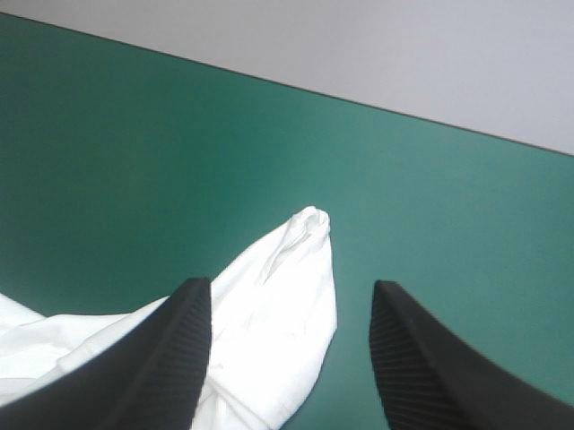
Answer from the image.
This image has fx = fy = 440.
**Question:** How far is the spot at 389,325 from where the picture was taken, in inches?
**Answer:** 4.0

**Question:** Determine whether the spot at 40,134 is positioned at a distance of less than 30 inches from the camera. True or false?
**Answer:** true

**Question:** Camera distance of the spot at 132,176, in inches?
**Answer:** 15.7

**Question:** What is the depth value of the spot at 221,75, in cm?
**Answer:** 44.1

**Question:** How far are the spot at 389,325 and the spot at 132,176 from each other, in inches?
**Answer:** 13.4

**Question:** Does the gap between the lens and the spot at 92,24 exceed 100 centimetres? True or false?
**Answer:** false

